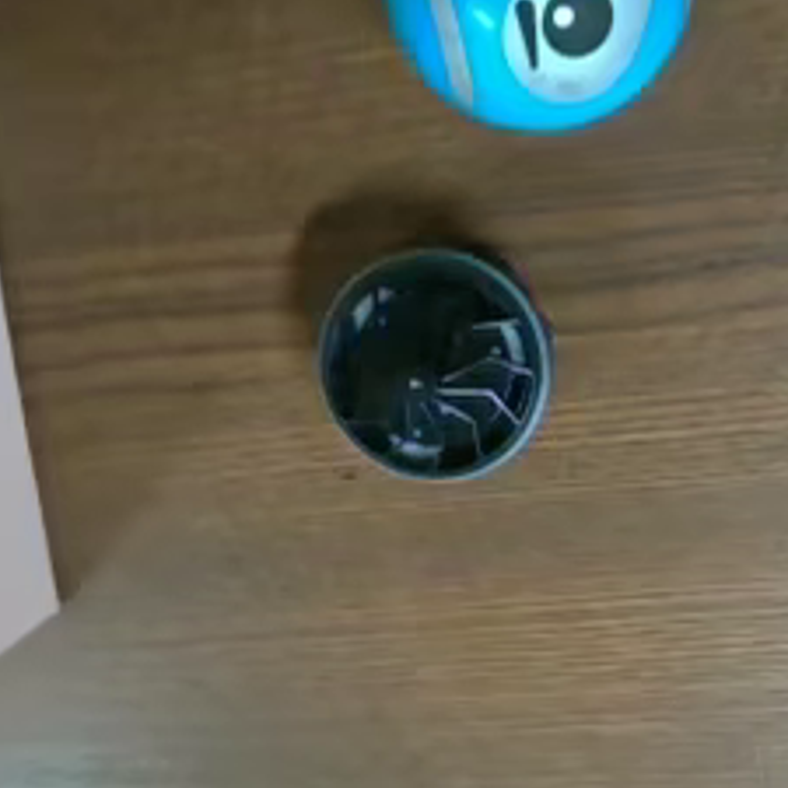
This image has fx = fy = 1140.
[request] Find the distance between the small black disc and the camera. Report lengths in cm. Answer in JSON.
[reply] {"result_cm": 25.3}
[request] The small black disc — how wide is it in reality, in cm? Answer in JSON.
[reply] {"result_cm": 5.3}
